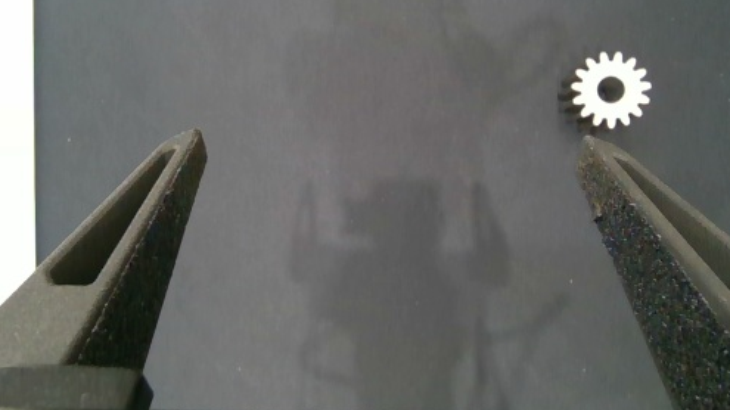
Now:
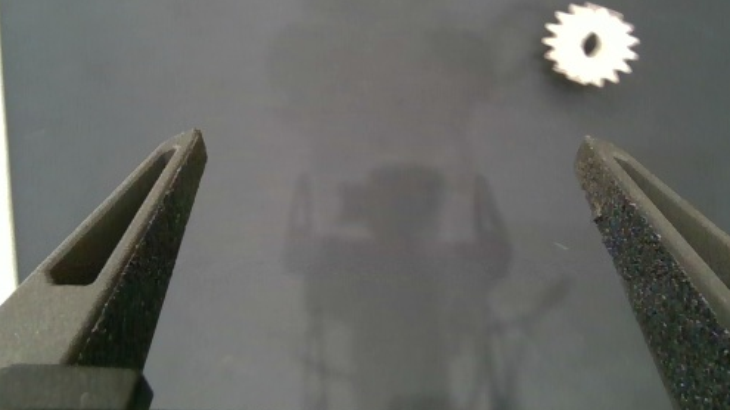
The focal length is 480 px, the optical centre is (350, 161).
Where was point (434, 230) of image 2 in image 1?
[439, 242]
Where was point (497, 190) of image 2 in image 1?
[503, 206]
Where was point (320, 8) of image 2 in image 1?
[337, 21]
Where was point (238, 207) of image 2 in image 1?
[249, 211]
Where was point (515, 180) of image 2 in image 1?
[520, 197]
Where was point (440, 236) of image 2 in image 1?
[445, 248]
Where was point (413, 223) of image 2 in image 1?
[419, 234]
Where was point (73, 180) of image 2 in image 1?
[89, 178]
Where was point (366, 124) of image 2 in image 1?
[377, 136]
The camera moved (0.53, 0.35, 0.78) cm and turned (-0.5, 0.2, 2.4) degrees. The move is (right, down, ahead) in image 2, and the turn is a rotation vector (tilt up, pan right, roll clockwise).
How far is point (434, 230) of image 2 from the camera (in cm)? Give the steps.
Match in image 1: (439, 242)
Lens distortion: small
Corrected for the turn = (439, 242) rotated by (0.5, -0.2, -2.4) degrees = (440, 234)
Parallax in x = 440 - 434 = 6 px, too small to triangulate
Depth: about 28.6 cm
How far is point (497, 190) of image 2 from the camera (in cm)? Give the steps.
Match in image 1: (503, 206)
Lens distortion: small
Corrected for the turn = (503, 206) rotated by (0.5, -0.2, -2.4) degrees = (503, 195)
Parallax in x = 503 - 497 = 6 px, too small to triangulate
Depth: about 28.2 cm
